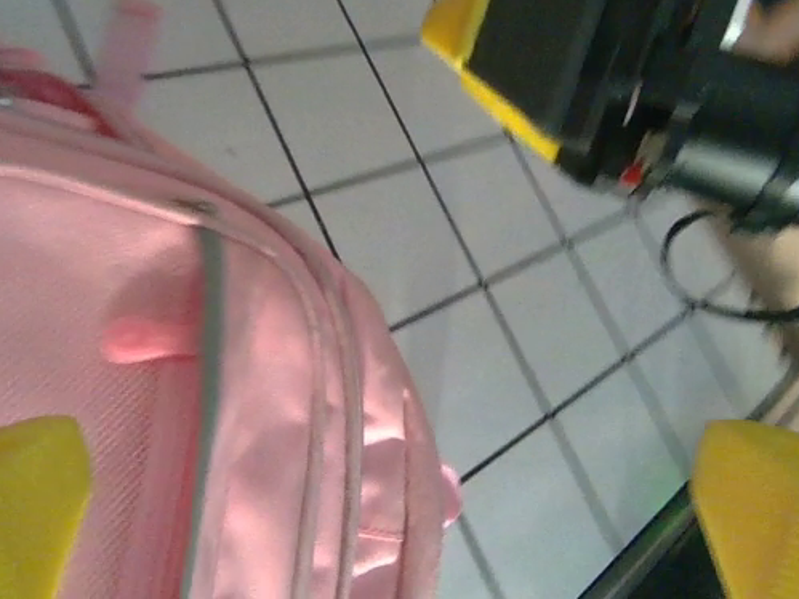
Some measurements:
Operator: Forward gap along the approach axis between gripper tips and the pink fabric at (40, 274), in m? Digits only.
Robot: 0.097
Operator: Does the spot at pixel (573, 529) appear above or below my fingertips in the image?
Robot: below
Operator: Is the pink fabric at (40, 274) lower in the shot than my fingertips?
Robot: no
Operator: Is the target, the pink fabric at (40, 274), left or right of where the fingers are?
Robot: left
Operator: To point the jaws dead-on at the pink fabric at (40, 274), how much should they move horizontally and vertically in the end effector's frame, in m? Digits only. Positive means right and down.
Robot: (-0.107, 0.030)
